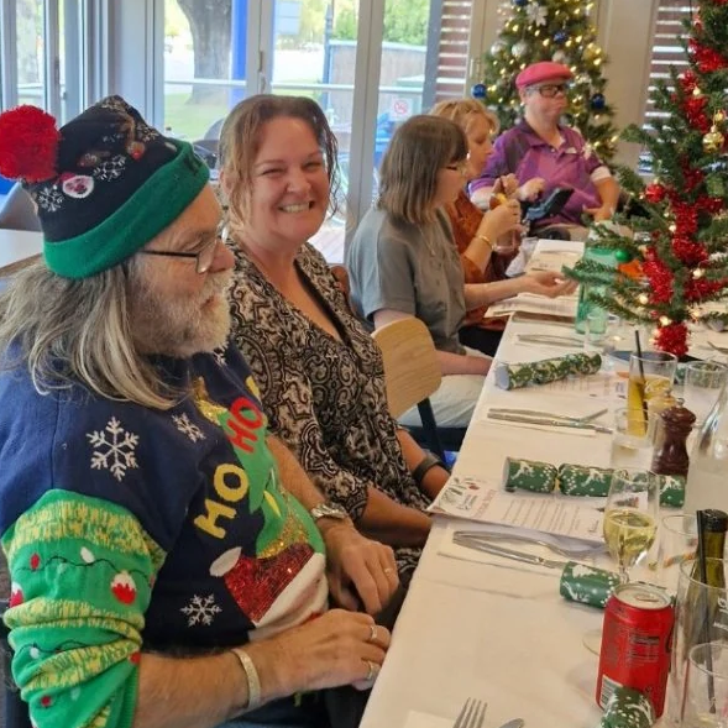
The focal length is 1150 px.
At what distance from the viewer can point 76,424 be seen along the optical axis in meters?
1.11

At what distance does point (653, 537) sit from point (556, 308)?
1705 millimetres

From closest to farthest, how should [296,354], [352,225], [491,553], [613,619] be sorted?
[613,619] → [491,553] → [296,354] → [352,225]

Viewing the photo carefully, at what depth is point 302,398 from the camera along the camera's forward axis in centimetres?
186

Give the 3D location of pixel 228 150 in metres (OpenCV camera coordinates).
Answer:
(-0.24, -0.37, 2.03)

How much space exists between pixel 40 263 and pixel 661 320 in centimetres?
143

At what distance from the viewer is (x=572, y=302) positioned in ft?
10.5

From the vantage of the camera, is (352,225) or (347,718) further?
(352,225)

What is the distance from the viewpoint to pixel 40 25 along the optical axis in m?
6.50

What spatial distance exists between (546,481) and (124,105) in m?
0.80

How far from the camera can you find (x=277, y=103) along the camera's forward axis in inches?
81.0

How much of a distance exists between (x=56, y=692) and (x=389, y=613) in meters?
0.77

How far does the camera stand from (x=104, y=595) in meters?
1.04

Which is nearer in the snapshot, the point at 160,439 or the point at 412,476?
the point at 160,439

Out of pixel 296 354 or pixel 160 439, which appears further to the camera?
pixel 296 354

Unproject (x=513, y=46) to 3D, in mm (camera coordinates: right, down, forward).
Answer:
(848, -1816, 6936)

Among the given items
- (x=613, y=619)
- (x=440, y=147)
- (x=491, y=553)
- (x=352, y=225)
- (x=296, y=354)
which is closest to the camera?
(x=613, y=619)

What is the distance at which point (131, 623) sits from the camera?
3.48ft

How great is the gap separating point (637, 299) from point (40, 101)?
5029 millimetres

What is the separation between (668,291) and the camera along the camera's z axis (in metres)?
2.31

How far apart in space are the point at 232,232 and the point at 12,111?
759 mm

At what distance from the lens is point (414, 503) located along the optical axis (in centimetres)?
213

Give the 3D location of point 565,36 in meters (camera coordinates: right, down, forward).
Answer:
(1.14, -1.86, 6.91)
